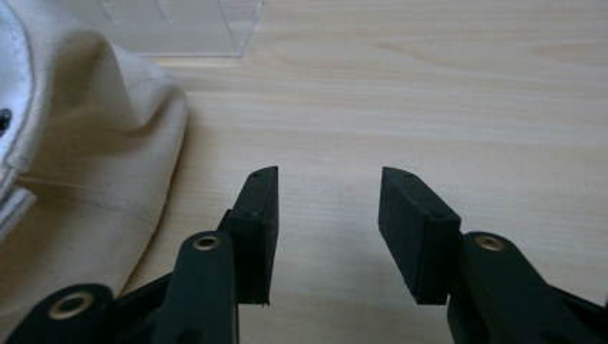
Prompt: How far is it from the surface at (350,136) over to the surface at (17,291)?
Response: Looks like 14.0 cm.

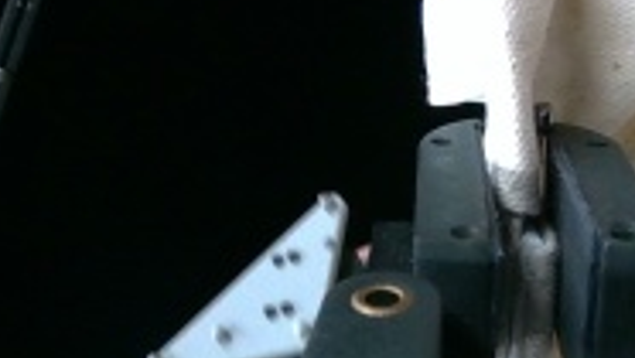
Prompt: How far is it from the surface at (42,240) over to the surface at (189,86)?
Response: Looks like 30.9 cm.

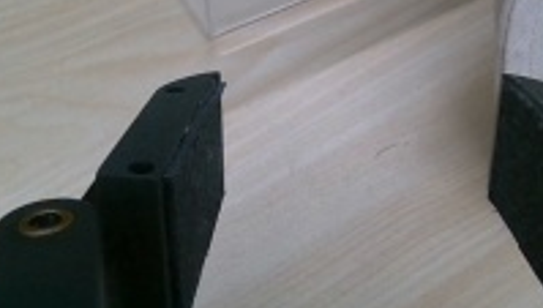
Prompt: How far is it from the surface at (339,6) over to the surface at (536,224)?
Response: Looks like 15.1 cm.

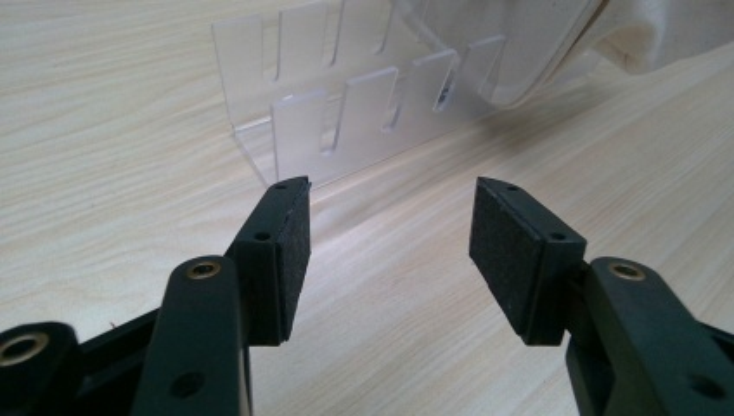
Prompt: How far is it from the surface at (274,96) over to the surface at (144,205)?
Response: Looks like 9.6 cm.

